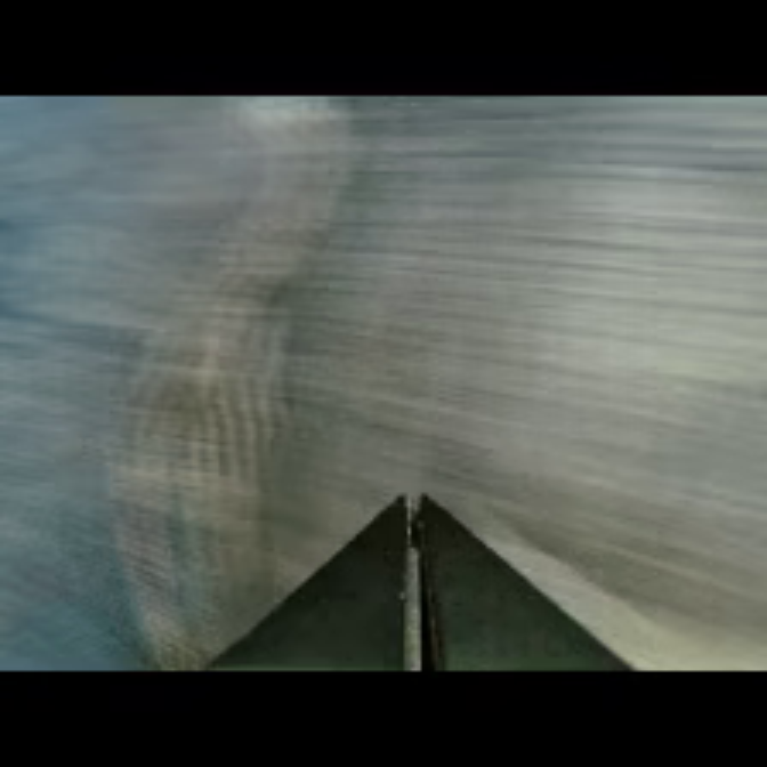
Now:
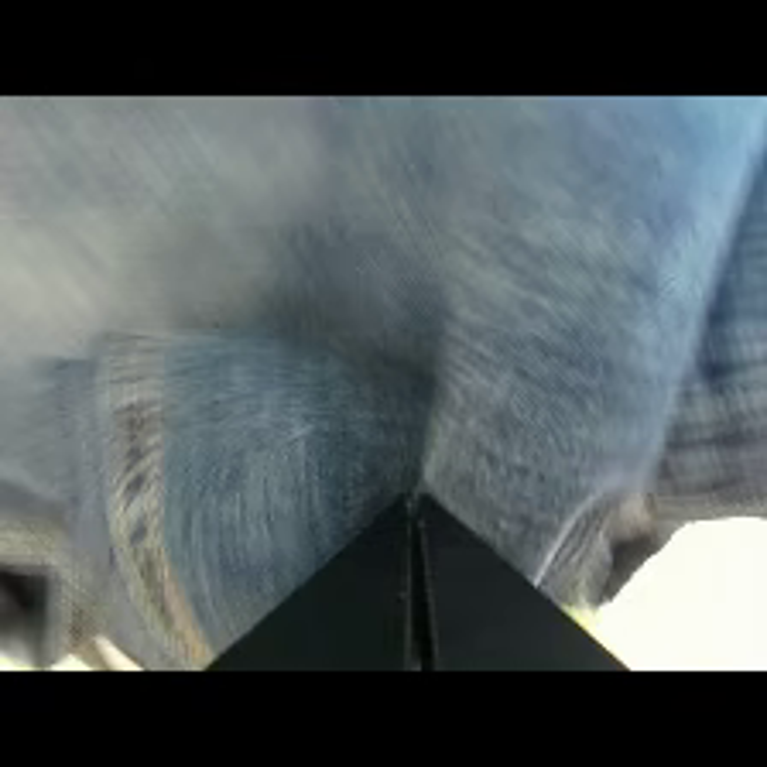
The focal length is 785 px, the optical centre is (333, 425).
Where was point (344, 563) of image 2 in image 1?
on the gripper
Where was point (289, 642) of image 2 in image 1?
on the gripper
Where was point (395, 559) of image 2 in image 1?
on the gripper
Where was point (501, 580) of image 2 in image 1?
on the gripper
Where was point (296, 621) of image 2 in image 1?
on the gripper
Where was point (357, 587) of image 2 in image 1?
on the gripper
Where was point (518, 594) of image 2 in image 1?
on the gripper
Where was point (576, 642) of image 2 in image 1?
on the gripper
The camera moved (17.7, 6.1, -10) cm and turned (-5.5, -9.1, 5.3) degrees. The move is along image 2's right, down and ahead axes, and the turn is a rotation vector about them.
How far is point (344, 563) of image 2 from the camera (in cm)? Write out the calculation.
Match in image 1: it moves with the camera, so can't triangulate
Depth by eye ≈ 12.9 cm
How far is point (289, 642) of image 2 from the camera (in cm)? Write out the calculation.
Match in image 1: it moves with the camera, so can't triangulate
Depth by eye ≈ 10.3 cm
